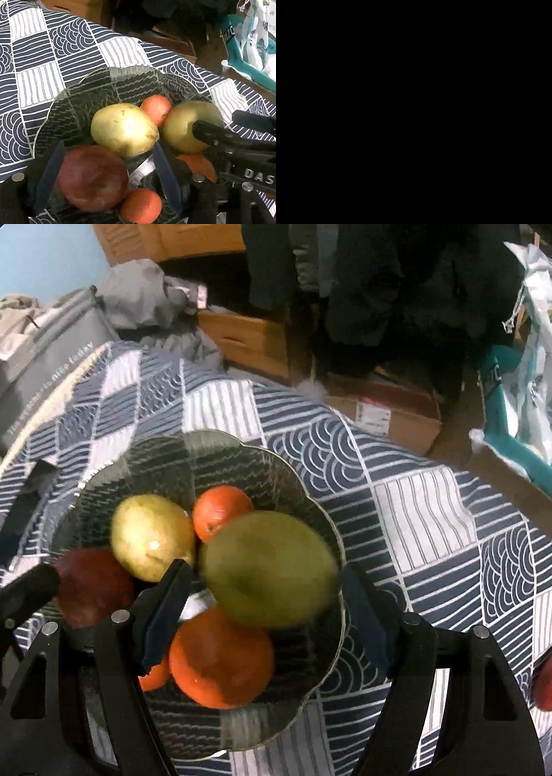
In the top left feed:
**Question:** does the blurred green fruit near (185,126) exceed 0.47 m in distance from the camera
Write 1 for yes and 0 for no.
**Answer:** 0

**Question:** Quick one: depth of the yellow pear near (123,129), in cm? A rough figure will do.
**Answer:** Approximately 19 cm

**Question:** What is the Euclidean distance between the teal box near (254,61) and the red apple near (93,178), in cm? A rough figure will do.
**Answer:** Approximately 59 cm

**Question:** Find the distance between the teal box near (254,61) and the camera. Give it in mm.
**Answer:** Approximately 492 mm

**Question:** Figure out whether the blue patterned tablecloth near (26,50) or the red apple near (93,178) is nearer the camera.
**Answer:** The red apple

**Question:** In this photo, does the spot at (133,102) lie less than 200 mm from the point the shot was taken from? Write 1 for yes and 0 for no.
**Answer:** 0

